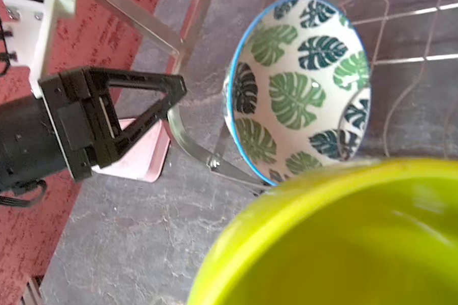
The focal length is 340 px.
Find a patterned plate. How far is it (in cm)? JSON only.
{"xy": [297, 79], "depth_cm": 28.0}
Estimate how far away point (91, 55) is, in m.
0.726
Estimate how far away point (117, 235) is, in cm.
53.3
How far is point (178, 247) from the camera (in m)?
0.423
